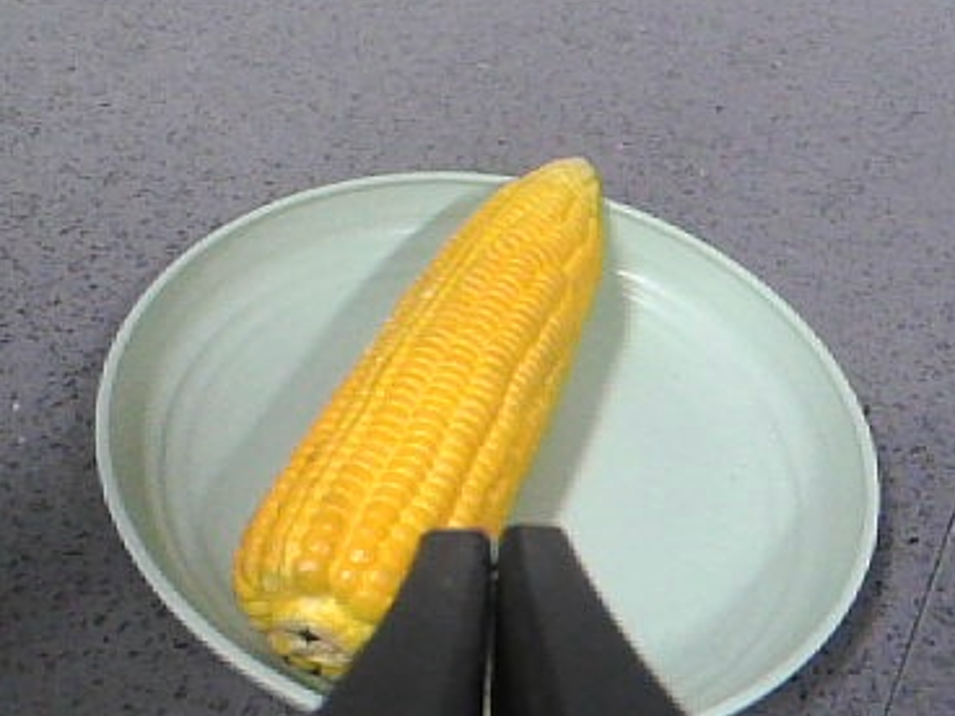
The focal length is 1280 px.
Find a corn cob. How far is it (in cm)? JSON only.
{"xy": [437, 380], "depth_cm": 29.5}
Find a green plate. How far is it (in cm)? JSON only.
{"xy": [733, 444], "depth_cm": 32.7}
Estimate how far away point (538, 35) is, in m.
0.487
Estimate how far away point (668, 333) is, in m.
0.357
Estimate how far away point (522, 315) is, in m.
0.312
